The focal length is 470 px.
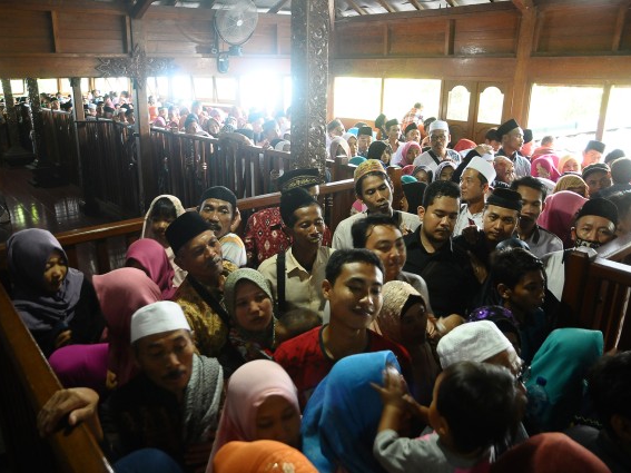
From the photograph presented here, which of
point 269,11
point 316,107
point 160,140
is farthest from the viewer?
point 269,11

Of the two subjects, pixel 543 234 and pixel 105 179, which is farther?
pixel 105 179

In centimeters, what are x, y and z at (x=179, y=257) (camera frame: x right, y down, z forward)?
(-79, 12, 271)

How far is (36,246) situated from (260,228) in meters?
1.74

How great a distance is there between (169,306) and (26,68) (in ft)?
23.2

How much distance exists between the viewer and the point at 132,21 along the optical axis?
794 centimetres

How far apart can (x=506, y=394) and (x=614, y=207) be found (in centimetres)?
254

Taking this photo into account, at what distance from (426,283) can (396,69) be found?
31.3 ft

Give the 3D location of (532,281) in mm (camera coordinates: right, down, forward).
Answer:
(1127, 231, 2498)

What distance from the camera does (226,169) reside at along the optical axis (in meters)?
6.19

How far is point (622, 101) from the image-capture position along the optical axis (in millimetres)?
8409

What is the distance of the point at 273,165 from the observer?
17.9ft

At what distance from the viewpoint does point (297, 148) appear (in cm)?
452

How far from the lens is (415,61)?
11.1 m

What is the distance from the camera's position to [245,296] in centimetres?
231

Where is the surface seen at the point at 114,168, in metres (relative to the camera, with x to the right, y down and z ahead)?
(-3.77, -1.27, 8.71)

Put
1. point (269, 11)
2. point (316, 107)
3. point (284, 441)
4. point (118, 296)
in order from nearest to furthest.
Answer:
point (284, 441) → point (118, 296) → point (316, 107) → point (269, 11)

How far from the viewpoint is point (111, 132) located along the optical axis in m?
8.52

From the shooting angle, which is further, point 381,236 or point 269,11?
point 269,11

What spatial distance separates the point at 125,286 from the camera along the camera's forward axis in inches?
99.1

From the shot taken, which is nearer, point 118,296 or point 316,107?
point 118,296

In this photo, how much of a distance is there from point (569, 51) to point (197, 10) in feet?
23.0

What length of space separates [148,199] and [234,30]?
3.64 meters
